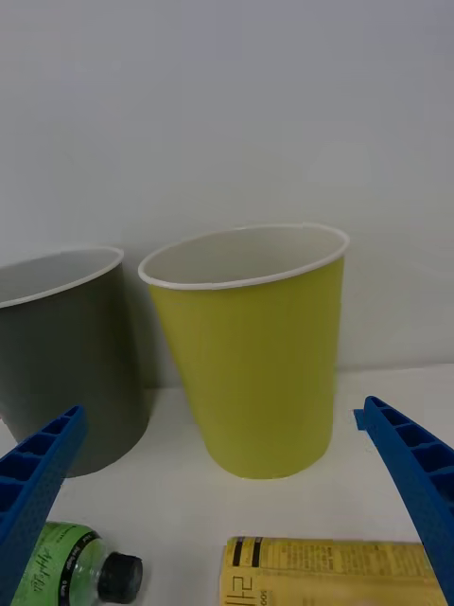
Prompt: Would you say pixel (375, 363) sits under 8.6 inches away from the camera?
Options: No | Yes
Response: No

Prompt: What's the camera's distance to pixel (402, 161)?
Options: 4.9 inches | 16.8 inches | 9.1 inches
Response: 16.8 inches

Prompt: Can you tell how far pixel (113, 592) is from the camera?
Options: 6.0 inches | 10.8 inches
Response: 10.8 inches

Prompt: Tell me how far into the scene pixel (205, 120) sits, measured from the camera.
Options: 8.7 inches | 32.8 inches | 16.9 inches
Response: 16.9 inches

